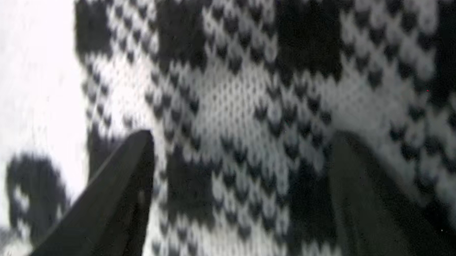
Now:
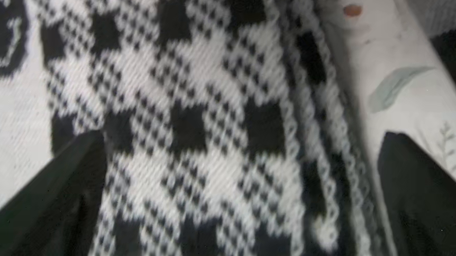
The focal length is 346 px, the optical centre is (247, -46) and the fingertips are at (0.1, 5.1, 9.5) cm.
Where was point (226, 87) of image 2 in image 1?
out of view
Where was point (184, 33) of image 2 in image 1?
out of view
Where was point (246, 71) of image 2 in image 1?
out of view
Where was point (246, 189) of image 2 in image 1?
[409, 142]
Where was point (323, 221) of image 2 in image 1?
out of view
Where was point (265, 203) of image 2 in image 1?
[452, 176]
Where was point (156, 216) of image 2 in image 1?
[243, 161]
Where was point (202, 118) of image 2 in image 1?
[340, 22]
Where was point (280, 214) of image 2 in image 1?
out of view
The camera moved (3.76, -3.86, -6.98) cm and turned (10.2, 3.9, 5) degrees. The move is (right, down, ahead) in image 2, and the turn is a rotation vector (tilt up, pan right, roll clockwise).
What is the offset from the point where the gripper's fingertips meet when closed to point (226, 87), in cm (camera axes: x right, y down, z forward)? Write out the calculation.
In image 1: out of view, so can't triangulate
Estimated depth ~ 14.4 cm
Right of the camera ~ -0.9 cm
Down from the camera ~ 5.2 cm
From the fingertips = (right, down, depth) - fingertips = (-0.9, 5.2, 14.4) - (0.1, 5.1, 9.5) = (-1.0, 0.1, 4.9) cm
Between the fingers? no
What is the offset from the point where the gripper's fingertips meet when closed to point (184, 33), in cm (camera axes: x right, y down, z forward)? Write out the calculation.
In image 1: out of view, so can't triangulate
Estimated depth ~ 15.3 cm
Right of the camera ~ -2.8 cm
Down from the camera ~ 3.2 cm
From the fingertips = (right, down, depth) - fingertips = (-2.8, 3.2, 15.3) - (0.1, 5.1, 9.5) = (-2.9, -1.9, 5.8) cm
Between the fingers? no
